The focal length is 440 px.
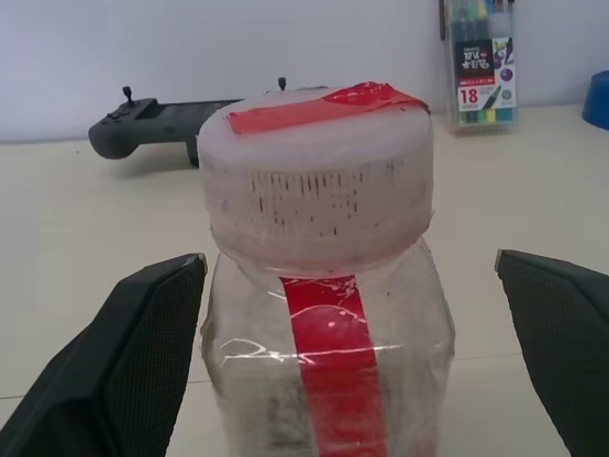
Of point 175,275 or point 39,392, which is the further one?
point 175,275

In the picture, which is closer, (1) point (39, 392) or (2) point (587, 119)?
(1) point (39, 392)

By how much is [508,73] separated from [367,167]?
18.19 inches

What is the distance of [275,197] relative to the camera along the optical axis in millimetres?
72

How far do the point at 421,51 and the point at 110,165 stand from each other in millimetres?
377

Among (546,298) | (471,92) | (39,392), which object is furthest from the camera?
(471,92)

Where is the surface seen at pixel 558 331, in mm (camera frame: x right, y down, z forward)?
(46, 19, 76)

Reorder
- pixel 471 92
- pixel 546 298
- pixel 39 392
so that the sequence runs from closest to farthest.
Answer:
1. pixel 39 392
2. pixel 546 298
3. pixel 471 92

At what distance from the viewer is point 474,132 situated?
1.587 feet

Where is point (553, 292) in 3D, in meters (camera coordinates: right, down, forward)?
(0.046, 0.012, 0.078)

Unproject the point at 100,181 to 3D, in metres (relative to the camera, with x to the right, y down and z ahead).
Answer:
(-0.205, -0.047, 0.441)

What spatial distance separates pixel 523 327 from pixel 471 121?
1.372 feet

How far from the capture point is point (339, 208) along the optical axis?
7.1cm

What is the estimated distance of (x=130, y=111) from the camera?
17.10 inches

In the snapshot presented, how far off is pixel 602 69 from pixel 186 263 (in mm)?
616

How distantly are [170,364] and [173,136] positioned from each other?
0.371m

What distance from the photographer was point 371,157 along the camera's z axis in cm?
6.9

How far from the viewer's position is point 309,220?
73 mm

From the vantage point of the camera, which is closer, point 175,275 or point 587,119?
point 175,275

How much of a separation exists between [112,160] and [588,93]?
54.5 cm

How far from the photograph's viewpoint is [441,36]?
1.557 feet

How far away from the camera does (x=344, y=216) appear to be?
0.237 feet

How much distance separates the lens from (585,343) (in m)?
0.069
